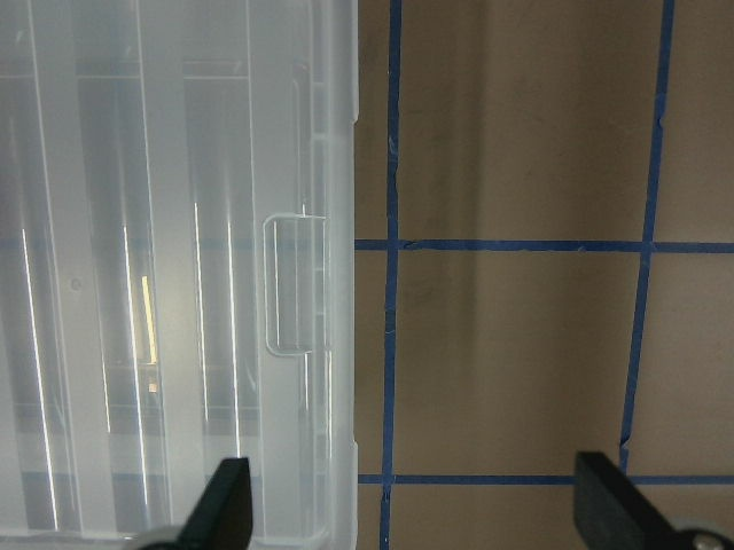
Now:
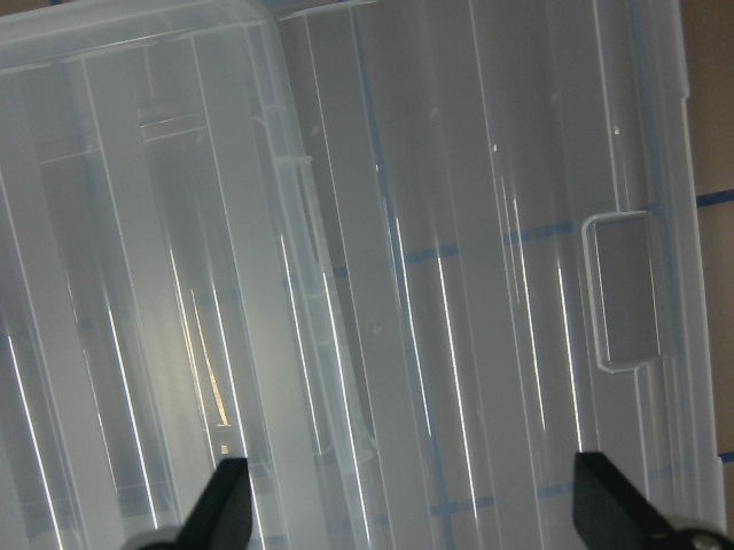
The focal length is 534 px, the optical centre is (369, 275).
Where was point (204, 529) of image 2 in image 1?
on the gripper
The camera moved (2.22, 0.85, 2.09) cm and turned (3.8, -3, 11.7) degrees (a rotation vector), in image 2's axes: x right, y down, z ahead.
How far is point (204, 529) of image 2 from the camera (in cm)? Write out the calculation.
In image 1: it moves with the camera, so can't triangulate
Estimated depth ~ 11.1 cm
